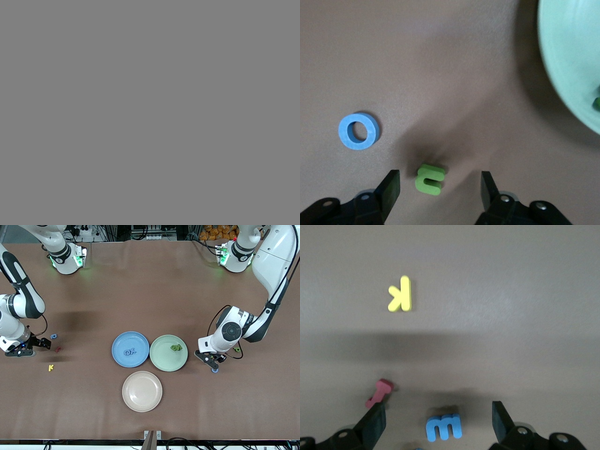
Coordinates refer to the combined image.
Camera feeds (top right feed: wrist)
Which side of the fingers is the chunky green letter @ (430, 178) on, and how far over? (in millimetres) Roughly is fine. Digits only. Count right as positive.
Answer:
-9
